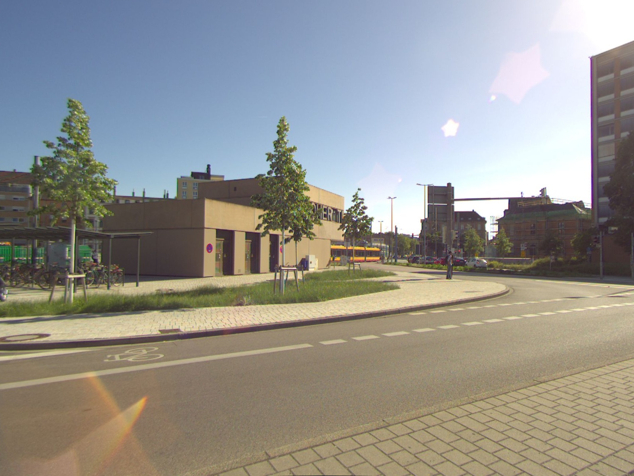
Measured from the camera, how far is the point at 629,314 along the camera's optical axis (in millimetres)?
8764

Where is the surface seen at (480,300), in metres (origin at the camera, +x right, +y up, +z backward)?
(5.00, -1.83, -11.82)

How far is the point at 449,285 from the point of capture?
17.5 m

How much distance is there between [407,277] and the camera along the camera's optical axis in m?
22.7

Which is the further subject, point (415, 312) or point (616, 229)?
point (616, 229)

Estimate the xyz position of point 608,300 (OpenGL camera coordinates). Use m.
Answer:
(8.92, -1.83, -11.69)

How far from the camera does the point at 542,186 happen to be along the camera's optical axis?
1115 inches

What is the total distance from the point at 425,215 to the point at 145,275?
1798 cm

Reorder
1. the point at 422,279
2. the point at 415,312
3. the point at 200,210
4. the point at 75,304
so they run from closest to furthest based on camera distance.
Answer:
the point at 415,312 → the point at 75,304 → the point at 422,279 → the point at 200,210

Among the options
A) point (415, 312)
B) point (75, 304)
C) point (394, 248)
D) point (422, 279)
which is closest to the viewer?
point (415, 312)

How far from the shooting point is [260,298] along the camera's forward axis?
1204cm

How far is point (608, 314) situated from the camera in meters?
8.87

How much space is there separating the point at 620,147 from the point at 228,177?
44470 mm

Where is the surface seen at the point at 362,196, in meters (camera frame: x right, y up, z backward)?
(3.18, 2.77, -27.07)

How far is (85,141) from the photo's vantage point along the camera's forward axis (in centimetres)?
1179

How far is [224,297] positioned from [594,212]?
266ft

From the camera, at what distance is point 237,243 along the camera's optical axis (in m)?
26.4

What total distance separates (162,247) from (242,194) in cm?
1012

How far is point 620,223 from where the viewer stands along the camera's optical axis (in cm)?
4028

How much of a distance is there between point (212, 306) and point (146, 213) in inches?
674

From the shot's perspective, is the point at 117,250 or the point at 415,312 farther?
the point at 117,250

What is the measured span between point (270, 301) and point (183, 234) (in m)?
14.3

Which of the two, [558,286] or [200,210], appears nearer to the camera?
[558,286]
